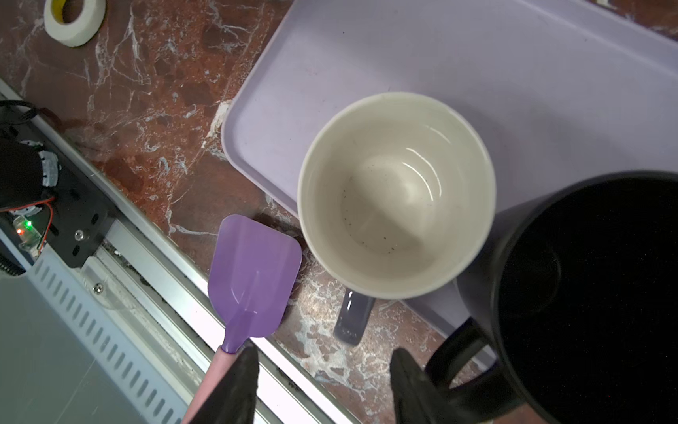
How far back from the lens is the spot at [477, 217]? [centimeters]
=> Maybe 12.0 cm.
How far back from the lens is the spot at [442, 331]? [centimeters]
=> Maybe 19.2 cm.
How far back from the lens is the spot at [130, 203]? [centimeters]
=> Maybe 24.6 cm.
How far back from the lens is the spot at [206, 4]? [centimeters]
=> Maybe 24.4 cm.
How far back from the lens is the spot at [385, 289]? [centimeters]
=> Maybe 12.1 cm.
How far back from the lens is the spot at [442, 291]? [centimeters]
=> Maybe 19.9 cm.
